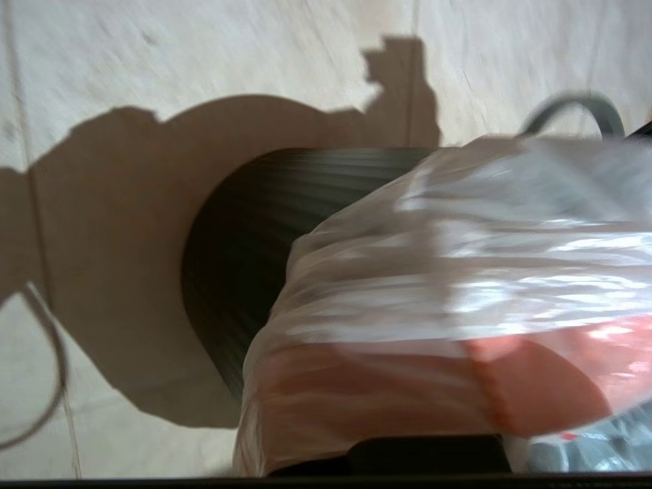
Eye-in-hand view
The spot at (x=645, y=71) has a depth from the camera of 58.6 centimeters.
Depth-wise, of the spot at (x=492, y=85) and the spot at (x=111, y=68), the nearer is the spot at (x=111, y=68).
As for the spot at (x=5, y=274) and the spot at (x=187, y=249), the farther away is the spot at (x=187, y=249).
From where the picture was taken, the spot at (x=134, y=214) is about 30.4 centimeters away.
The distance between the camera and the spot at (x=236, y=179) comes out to 32.0 centimeters.
